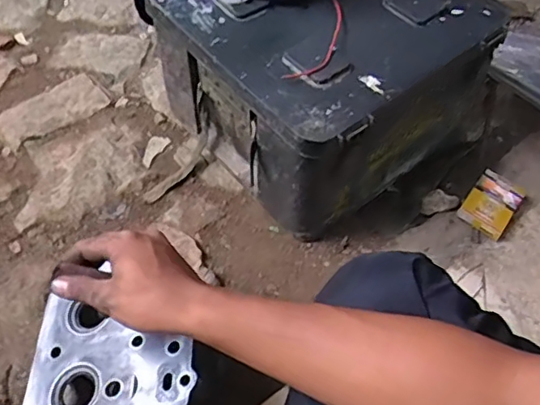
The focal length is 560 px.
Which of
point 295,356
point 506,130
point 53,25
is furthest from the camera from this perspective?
point 53,25

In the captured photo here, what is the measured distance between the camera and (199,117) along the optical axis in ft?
2.76

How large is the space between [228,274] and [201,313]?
31.5 centimetres

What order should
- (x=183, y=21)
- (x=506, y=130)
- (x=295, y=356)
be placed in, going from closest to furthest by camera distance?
(x=295, y=356), (x=183, y=21), (x=506, y=130)

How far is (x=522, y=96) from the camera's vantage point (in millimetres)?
938

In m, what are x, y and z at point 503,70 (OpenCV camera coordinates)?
(0.410, -0.230, 0.961)

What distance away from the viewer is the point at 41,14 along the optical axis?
1088 mm

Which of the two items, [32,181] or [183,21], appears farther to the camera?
[32,181]

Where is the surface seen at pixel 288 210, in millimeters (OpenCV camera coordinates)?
(26, 11, 762)

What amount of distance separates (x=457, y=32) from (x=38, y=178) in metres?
0.63

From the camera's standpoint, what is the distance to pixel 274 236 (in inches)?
31.97

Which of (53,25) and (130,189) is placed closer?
(130,189)

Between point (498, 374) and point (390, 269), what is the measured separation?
0.473ft

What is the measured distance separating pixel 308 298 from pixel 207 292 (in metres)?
0.31

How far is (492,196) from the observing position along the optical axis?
0.82m

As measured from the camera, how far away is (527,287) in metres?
0.76

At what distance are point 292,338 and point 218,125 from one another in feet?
1.59

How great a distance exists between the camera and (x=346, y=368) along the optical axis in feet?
1.39

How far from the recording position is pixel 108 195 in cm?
83.6

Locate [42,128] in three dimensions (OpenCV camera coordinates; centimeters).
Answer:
(-35.8, -11.7, 89.8)

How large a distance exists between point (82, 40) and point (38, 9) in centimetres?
12.4

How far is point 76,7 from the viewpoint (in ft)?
3.63
